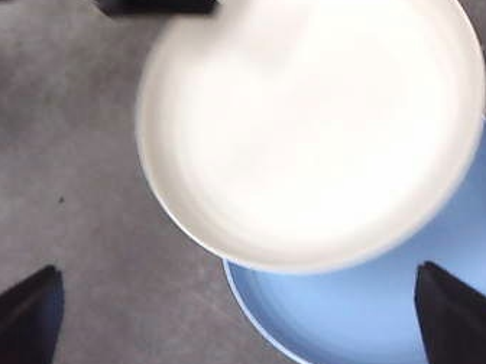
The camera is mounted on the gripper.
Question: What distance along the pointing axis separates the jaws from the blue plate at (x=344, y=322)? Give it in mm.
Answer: About 224 mm along the axis.

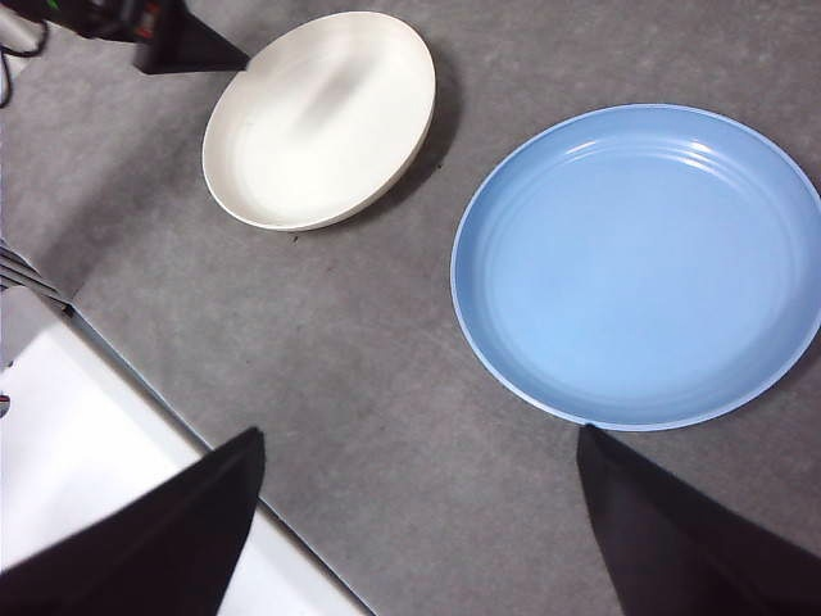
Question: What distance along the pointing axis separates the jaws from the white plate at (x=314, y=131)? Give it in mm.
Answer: About 384 mm along the axis.

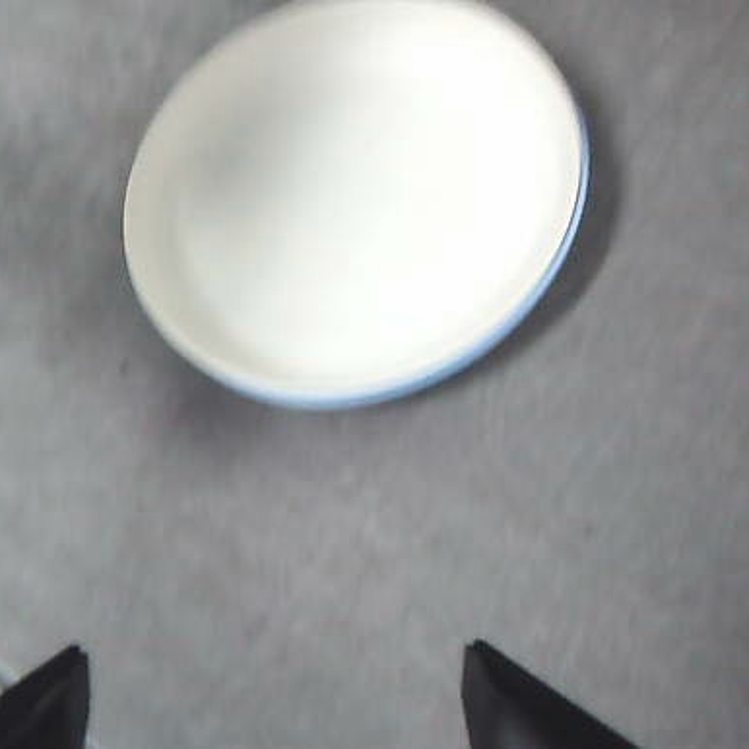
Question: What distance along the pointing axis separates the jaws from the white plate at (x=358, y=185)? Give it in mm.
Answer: About 329 mm along the axis.

